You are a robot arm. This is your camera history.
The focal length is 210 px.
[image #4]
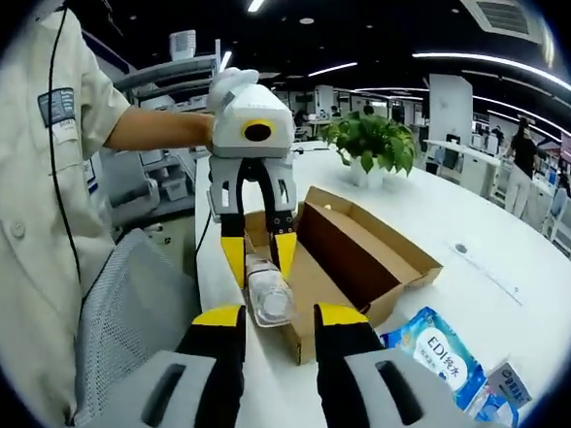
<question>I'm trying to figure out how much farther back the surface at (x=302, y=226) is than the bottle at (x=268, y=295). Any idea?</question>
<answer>35.0 centimetres</answer>
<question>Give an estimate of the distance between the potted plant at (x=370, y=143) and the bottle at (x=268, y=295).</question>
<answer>66.3 centimetres</answer>
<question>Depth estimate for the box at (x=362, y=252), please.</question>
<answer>29.9 centimetres</answer>
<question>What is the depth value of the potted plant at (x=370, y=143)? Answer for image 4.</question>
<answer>63.1 centimetres</answer>
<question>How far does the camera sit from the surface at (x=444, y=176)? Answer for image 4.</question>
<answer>304.8 centimetres</answer>
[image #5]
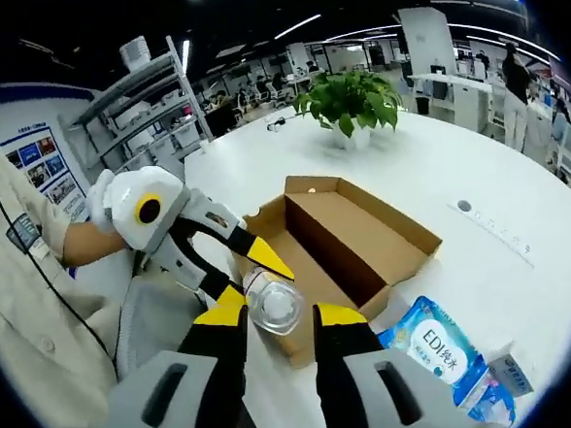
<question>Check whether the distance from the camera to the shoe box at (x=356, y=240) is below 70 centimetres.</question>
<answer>yes</answer>
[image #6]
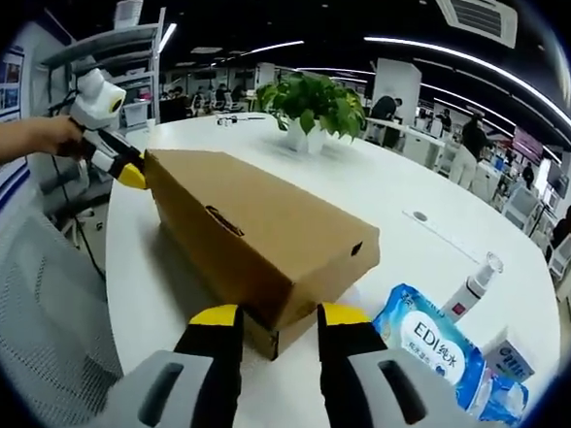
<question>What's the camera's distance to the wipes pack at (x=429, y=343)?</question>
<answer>13.6 centimetres</answer>
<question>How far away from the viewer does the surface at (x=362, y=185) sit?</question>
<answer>52.1 centimetres</answer>
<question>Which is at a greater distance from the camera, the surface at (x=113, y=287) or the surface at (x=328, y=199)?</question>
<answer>the surface at (x=328, y=199)</answer>
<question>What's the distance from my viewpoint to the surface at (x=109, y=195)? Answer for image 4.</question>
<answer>152.8 centimetres</answer>
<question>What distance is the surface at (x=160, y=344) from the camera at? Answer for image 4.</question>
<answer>20.8 centimetres</answer>
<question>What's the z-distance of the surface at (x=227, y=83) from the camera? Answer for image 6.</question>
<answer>531.3 centimetres</answer>
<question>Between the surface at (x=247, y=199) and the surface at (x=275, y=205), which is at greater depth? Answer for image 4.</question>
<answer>the surface at (x=247, y=199)</answer>
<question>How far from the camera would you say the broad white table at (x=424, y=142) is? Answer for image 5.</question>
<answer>60.3 centimetres</answer>
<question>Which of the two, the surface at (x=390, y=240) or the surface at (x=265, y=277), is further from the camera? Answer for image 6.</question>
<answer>the surface at (x=390, y=240)</answer>
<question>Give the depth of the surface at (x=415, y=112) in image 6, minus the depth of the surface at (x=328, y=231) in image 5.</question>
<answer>370.1 centimetres</answer>
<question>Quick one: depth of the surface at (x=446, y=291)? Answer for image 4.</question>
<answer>28.6 centimetres</answer>
